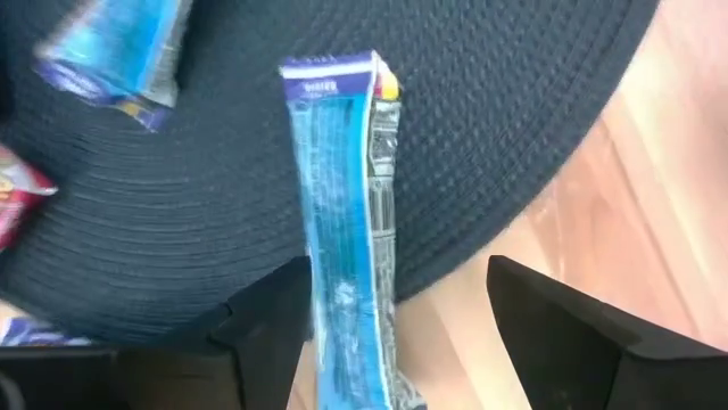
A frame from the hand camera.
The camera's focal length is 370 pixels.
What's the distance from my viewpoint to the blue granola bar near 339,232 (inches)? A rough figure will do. 5
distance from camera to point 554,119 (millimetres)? 125
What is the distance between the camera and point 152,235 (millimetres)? 155
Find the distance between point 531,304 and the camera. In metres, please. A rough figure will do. 0.08
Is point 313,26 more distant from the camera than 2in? Yes
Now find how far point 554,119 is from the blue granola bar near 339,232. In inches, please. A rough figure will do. 3
